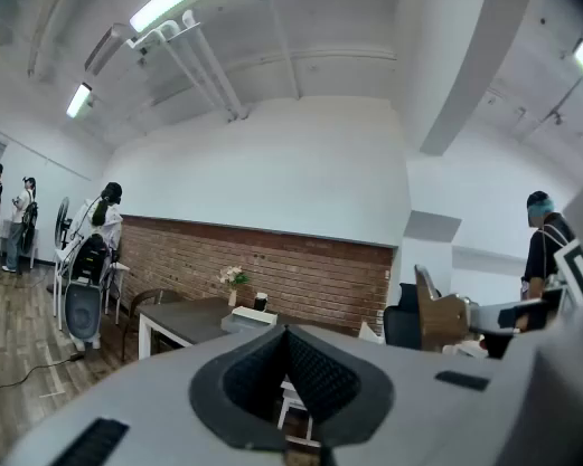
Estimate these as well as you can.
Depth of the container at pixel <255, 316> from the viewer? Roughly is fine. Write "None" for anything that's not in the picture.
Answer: 89 cm from the camera.
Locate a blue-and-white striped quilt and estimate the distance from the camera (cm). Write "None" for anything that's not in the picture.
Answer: None
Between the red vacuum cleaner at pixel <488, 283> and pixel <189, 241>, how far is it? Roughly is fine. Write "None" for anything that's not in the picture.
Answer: None
